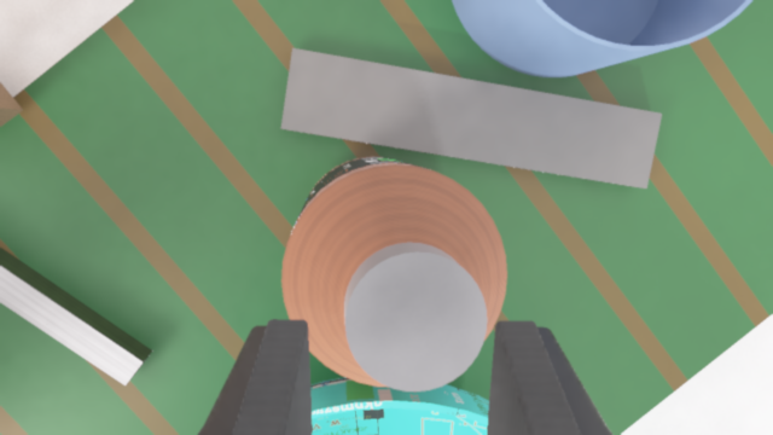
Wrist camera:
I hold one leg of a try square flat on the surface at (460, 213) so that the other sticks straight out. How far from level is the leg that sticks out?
32°

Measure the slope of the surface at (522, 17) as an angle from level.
90°

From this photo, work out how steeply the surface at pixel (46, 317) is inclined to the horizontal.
0°

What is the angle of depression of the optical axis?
82°

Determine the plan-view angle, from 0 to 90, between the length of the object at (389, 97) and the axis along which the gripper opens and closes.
9°

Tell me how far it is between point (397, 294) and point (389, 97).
6 inches

